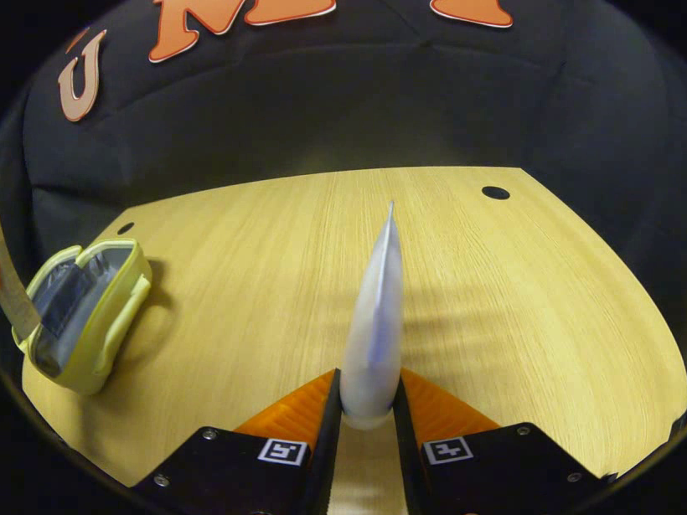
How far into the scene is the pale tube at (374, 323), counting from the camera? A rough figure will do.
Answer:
I'd say 4 in.
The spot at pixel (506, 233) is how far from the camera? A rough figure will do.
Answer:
13 in or so.
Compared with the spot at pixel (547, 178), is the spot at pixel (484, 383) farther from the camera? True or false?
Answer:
False
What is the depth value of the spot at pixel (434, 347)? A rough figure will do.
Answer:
Roughly 9 in.
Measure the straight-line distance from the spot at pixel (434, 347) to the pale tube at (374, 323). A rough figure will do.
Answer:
About 6 in.
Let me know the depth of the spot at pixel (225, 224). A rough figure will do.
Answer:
The spot at pixel (225, 224) sits about 17 in away.
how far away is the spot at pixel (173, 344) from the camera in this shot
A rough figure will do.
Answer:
10 in or so.
